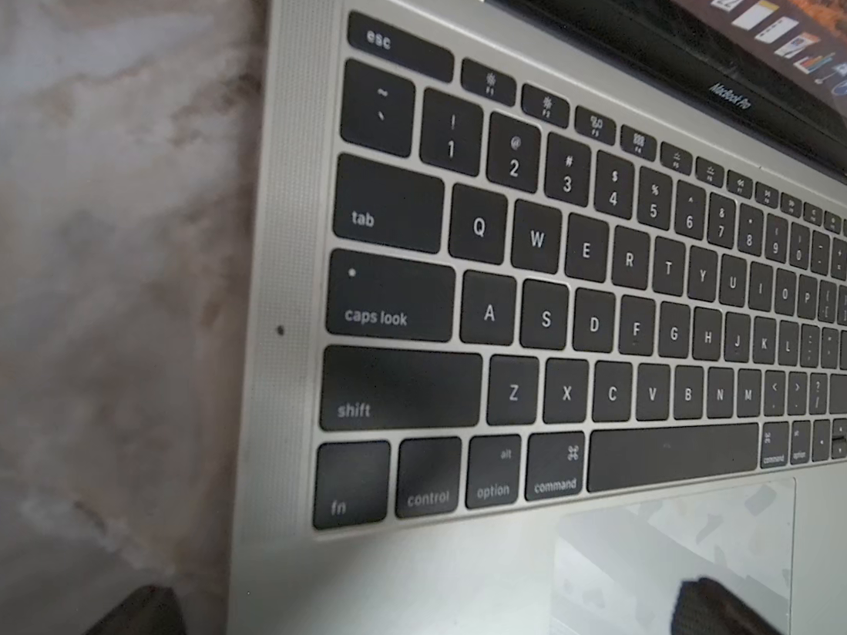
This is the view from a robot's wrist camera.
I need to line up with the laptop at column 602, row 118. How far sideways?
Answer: right 4.8 centimetres
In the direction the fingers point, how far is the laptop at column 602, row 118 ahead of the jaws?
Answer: 8.8 centimetres
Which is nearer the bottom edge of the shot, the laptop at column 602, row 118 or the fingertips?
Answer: the fingertips
